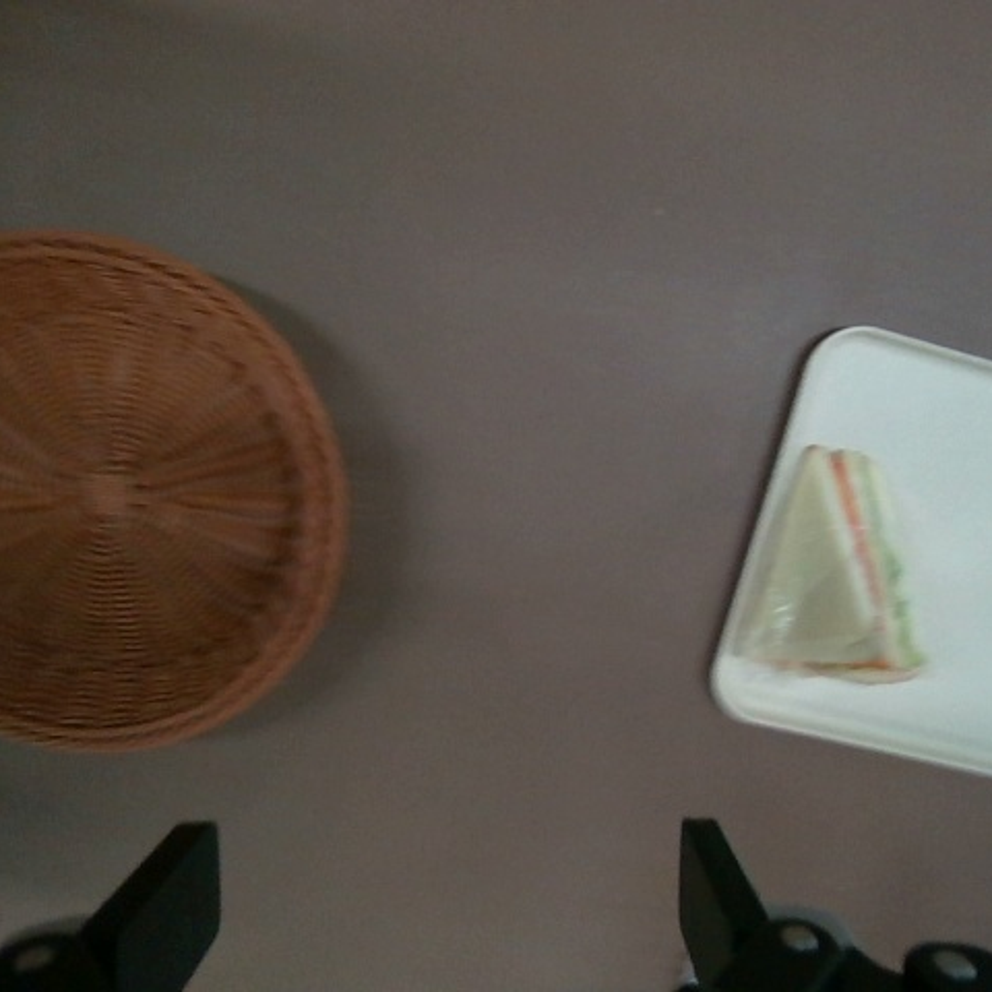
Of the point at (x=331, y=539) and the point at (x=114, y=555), the point at (x=331, y=539) is higher.
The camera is 0.508 m above the work surface.
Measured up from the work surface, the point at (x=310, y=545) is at 0.041 m.
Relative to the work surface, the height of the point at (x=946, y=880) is 0.000 m.
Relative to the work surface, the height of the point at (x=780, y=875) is 0.000 m.
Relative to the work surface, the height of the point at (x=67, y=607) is 0.020 m.
